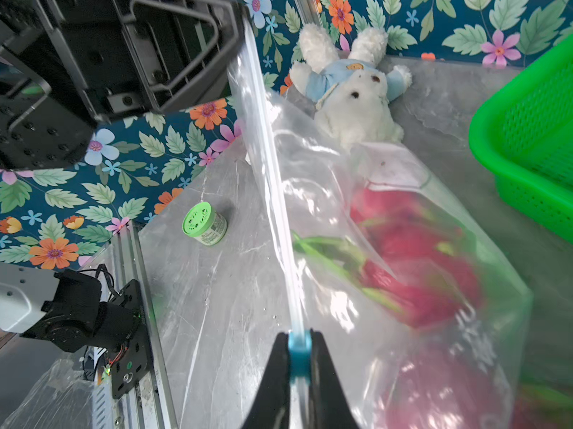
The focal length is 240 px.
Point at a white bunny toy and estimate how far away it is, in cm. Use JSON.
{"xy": [350, 90], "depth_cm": 36.6}
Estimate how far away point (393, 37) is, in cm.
53.5
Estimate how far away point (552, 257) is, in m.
0.243
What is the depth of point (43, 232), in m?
0.584
